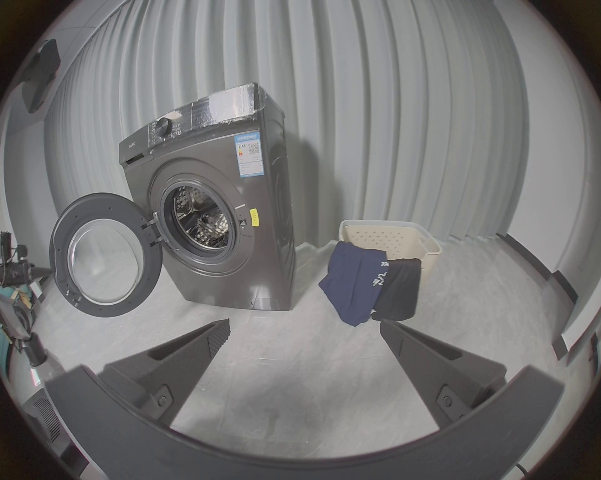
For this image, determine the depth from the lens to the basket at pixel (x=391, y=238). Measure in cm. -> Approximately 71.9 centimeters.
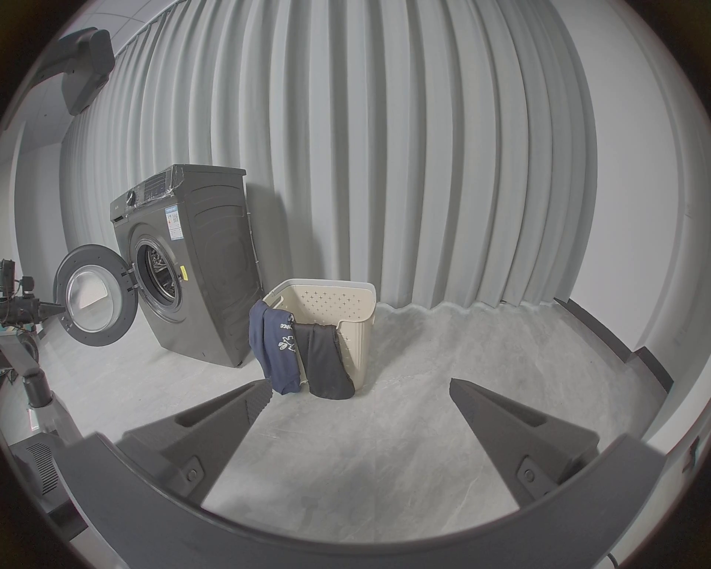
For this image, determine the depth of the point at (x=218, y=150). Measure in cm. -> Approximately 78.1 centimeters.
